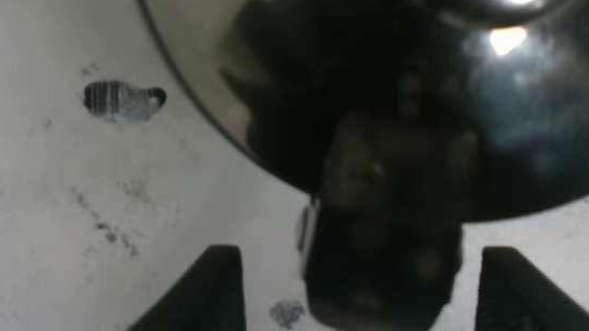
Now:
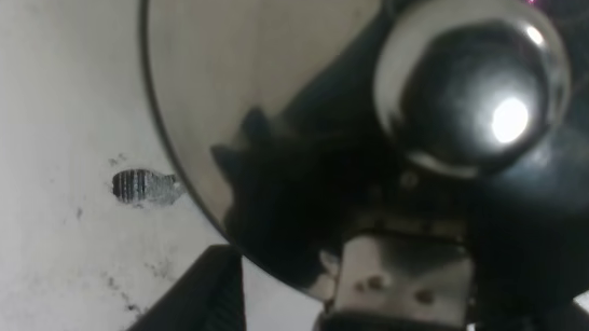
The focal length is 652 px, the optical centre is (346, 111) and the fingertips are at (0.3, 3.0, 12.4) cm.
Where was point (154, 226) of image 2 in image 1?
[128, 143]
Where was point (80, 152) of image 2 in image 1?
[50, 59]
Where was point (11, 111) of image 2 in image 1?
out of view
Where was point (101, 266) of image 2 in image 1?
[71, 183]
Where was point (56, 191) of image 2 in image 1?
[28, 102]
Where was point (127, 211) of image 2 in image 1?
[99, 126]
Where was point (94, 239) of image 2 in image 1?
[63, 154]
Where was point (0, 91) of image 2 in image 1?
out of view
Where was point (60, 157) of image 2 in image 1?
[29, 64]
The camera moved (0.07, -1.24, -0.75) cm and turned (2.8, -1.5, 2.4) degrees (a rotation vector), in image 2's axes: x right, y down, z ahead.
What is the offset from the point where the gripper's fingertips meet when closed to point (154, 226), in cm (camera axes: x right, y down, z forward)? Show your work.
In image 1: (128, 143)
Lens distortion: small
Without the rotation = (128, 143) rotated by (-2.8, 1.5, -2.4) degrees = (148, 183)
Shift in y = 183 - 226 = -43 px
Pixels from centre = 183 - 111 = 72 px
Depth = (focal length · move down - pixels from centre · move ahead) / shift = (652 · (-1.24) - 72 · (-0.75)) / (-43) = (-808.48 - (-54)) / (-43) = -754.48 / (-43) = 17.5 cm
Right of the camera = (x - centre x) · depth / focal length = (154 - 346) · 17.5 / 652 = -5.2 cm
Down from the camera = (y - centre y) · depth / focal length = (226 - 111) · 17.5 / 652 = 3.1 cm
Offset = (right, down, depth) - fingertips = (-5.2, 3.1, 17.5) - (0.3, 3.0, 12.4) = (-5.5, 0.1, 5.1) cm
If I closed now, would that point be between the fingertips? no
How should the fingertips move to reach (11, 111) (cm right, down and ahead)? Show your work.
In image 1: out of view, so can't triangulate
Depth by eye ≈ 17.5 cm
Right of the camera = (x - centre x) · depth / focal length = (11 - 346) · 17.5 / 652 = -9.0 cm
Down from the camera = (y - centre y) · depth / focal length = (111 - 111) · 17.5 / 652 = 0.0 cm
Offset = (right, down, depth) - fingertips = (-9.0, 0.0, 17.5) - (0.3, 3.0, 12.4) = (-9.3, -3.0, 5.1) cm
If I closed now, would that point be between the fingertips? no
